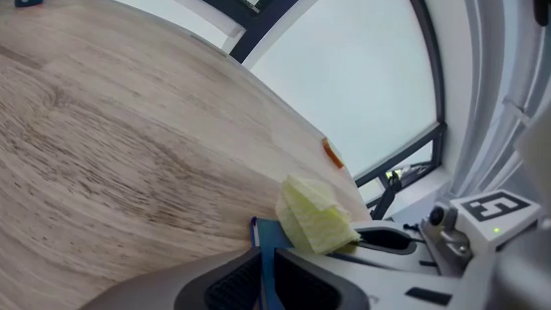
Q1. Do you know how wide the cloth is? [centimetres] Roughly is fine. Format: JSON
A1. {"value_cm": 5}

